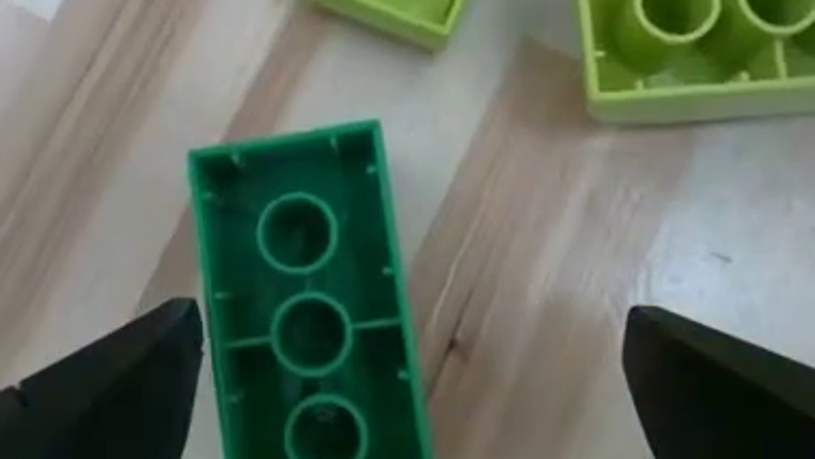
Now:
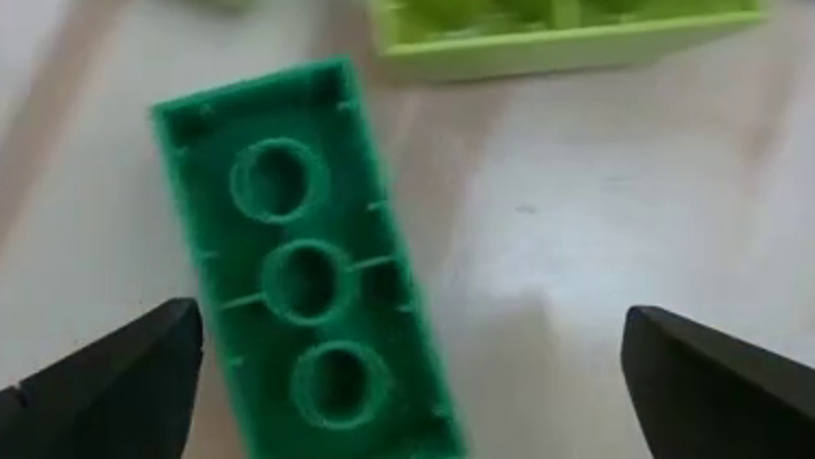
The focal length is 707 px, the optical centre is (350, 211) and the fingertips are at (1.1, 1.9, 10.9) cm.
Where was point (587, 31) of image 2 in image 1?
[794, 81]
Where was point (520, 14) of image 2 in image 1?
[724, 60]
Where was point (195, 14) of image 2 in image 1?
[390, 54]
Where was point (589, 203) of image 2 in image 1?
[782, 254]
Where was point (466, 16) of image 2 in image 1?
[669, 62]
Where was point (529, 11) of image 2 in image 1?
[733, 58]
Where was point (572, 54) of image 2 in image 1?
[777, 103]
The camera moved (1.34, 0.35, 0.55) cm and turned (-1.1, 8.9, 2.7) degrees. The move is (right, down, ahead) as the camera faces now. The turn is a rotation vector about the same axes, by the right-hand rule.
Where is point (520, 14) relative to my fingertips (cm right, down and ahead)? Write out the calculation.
In image 1: (724, 60)
Lens distortion: small
With the camera's turn undone = (724, 60) rotated by (1.1, -8.9, -2.7) degrees = (587, 42)
Disparity in x = 587 - 520 = 67 px
Pixels from centre = 587 - 350 = 237 px
Depth = (focal length * move right - pixels from centre * move ahead) / disparity = (707 * 1.34 - 237 * 0.55) / 67 = (947.38 - 130.35) / 67 = 817.03 / 67 = 12.2 cm
Right of the camera = (x - centre x) * depth / focal length = (520 - 350) * 12.2 / 707 = 2.9 cm
Down from the camera = (y - centre y) * depth / focal length = (14 - 211) * 12.2 / 707 = -3.4 cm
From the fingertips = (right, down, depth) - fingertips = (2.9, -3.4, 12.2) - (1.1, 1.9, 10.9) = (1.8, -5.3, 1.3) cm
Between the fingers? no
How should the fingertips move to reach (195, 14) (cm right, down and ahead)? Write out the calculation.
In image 1: (390, 54)
Lens distortion: small
With the camera's turn undone = (390, 54) rotated by (1.1, -8.9, -2.7) degrees = (272, 40)
Disparity in x = 272 - 195 = 77 px
Pixels from centre = 272 - 350 = -78 px
Depth = (focal length * move right - pixels from centre * move ahead) / disparity = (707 * 1.34 - (-78) * 0.55) / 77 = (947.38 - (-42.9)) / 77 = 990.28 / 77 = 12.9 cm
Right of the camera = (x - centre x) * depth / focal length = (195 - 350) * 12.9 / 707 = -2.8 cm
Down from the camera = (y - centre y) * depth / focal length = (14 - 211) * 12.9 / 707 = -3.6 cm
From the fingertips = (right, down, depth) - fingertips = (-2.8, -3.6, 12.9) - (1.1, 1.9, 10.9) = (-3.9, -5.5, 2.0) cm
Between the fingers? no
